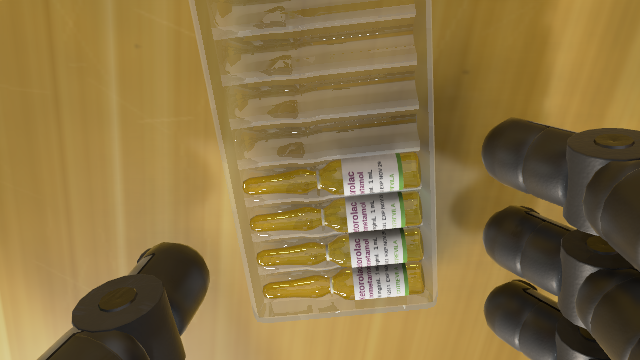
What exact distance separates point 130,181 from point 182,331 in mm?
59

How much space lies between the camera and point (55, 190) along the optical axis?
0.533 ft

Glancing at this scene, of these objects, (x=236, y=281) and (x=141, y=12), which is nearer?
(x=141, y=12)

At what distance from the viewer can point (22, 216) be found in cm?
16.6

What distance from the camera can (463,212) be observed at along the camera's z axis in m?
0.166

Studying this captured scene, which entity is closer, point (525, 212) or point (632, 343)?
point (632, 343)

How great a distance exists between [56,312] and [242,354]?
0.219 ft

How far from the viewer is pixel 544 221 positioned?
4.72 inches

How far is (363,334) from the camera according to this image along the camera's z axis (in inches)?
7.34

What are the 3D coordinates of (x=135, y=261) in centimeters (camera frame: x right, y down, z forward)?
(-6.2, 2.7, 17.4)

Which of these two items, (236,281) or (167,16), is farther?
(236,281)

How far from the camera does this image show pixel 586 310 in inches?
3.97

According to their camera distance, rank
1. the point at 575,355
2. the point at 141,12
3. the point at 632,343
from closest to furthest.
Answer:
the point at 632,343 → the point at 575,355 → the point at 141,12

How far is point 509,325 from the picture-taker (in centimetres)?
13.0

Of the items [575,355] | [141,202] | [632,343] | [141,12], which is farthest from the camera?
[141,202]

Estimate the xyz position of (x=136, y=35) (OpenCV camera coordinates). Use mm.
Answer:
(-50, -40, 143)

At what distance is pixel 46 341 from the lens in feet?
0.616

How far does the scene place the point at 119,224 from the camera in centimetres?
16.8

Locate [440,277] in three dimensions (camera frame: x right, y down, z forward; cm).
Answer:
(4.1, 3.3, 17.6)

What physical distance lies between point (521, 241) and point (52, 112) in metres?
0.133

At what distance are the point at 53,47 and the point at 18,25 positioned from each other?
0.010m
